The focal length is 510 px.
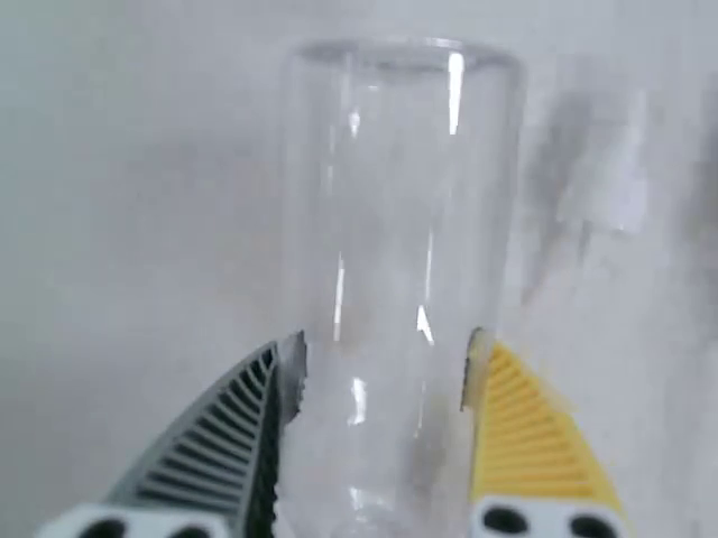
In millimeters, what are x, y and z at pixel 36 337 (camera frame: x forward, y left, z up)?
(157, 96, -23)

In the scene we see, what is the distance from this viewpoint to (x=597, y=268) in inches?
6.11

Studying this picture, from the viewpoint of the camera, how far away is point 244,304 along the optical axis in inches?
6.14

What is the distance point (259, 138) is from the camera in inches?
5.97

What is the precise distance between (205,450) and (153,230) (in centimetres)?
8.4

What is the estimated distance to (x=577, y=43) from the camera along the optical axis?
14.9cm

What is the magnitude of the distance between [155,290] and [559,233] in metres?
0.124

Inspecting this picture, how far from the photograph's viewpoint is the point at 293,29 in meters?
0.148

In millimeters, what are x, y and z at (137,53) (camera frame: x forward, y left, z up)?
(149, 61, 61)

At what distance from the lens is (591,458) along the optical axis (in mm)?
89

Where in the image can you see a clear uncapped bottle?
(398,224)

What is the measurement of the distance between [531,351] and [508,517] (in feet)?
0.291

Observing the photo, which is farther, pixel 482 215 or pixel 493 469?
pixel 482 215

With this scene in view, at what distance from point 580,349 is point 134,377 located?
138mm

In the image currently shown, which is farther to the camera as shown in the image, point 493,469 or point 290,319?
point 290,319

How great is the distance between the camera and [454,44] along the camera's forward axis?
14.6cm

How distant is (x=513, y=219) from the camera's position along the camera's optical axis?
6.01 inches
